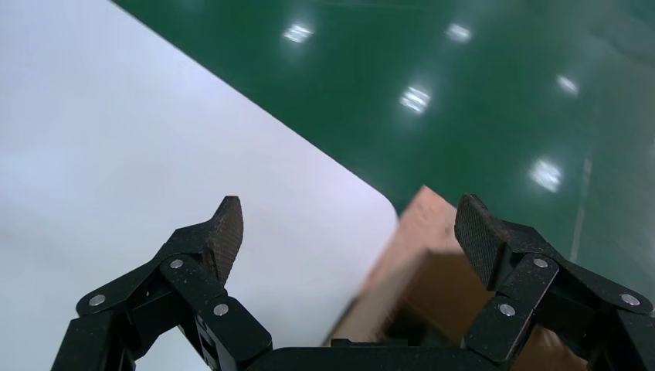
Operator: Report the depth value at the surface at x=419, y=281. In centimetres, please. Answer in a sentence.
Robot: The picture puts the surface at x=419, y=281 at a depth of 38 cm.
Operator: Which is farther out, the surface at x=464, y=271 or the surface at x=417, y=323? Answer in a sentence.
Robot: Of the surface at x=464, y=271 and the surface at x=417, y=323, the more distant from the viewpoint is the surface at x=417, y=323.
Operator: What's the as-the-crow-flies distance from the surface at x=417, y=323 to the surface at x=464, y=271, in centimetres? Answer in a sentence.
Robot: Going straight from the surface at x=417, y=323 to the surface at x=464, y=271 covers 15 cm.
